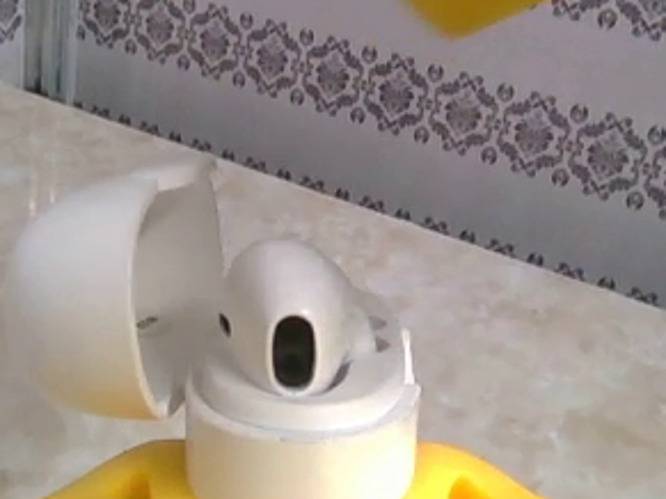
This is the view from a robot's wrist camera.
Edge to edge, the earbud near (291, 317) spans 1.3 cm.
